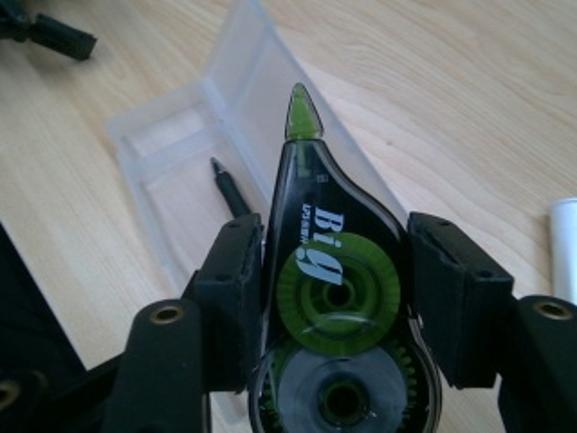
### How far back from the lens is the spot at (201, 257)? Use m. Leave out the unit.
0.246

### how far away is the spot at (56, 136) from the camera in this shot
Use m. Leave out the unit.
0.292

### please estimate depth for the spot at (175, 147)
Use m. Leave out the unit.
0.280

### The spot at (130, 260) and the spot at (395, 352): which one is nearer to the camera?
spot at (395, 352)

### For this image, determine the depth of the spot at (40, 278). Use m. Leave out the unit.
0.249

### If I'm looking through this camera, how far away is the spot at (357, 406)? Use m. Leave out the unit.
0.085

